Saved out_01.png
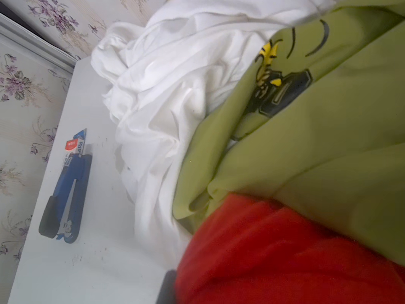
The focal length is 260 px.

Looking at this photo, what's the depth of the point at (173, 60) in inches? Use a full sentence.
From where the picture was taken, the point at (173, 60) is about 9.5 inches away.
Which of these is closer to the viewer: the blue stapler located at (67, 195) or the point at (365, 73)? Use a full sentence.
Between the blue stapler located at (67, 195) and the point at (365, 73), the one closer to the camera is the point at (365, 73).
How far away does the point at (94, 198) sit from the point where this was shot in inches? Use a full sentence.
The z-distance from the camera to the point at (94, 198) is 18.2 inches.
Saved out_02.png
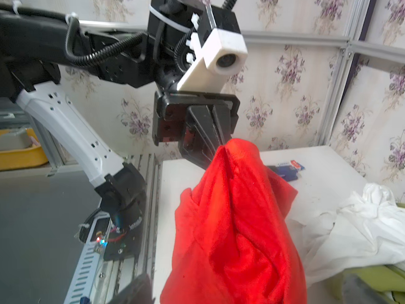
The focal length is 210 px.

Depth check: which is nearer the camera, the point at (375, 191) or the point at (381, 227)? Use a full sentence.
In the depth comparison of the point at (375, 191) and the point at (381, 227), the closer one is the point at (381, 227).
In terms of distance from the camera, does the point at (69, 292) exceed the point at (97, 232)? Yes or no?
no
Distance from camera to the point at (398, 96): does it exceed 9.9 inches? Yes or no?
yes
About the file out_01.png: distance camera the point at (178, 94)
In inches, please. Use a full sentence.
The range from the camera to the point at (178, 94) is 9.4 inches.
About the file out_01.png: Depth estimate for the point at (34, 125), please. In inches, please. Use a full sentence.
In camera coordinates, the point at (34, 125) has a depth of 25.1 inches.
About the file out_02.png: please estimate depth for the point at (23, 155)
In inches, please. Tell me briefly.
The point at (23, 155) sits 30.7 inches from the camera.
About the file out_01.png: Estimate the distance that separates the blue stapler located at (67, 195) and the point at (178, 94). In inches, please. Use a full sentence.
The direct distance between the blue stapler located at (67, 195) and the point at (178, 94) works out to 13.4 inches.
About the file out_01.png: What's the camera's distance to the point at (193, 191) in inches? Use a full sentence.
Relative to the camera, the point at (193, 191) sits at a depth of 8.4 inches.
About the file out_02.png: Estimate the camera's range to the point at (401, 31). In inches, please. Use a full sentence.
The point at (401, 31) has a depth from the camera of 22.6 inches.
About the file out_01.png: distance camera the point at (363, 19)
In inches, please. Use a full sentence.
Along the camera's viewing axis, the point at (363, 19) is 7.9 inches out.
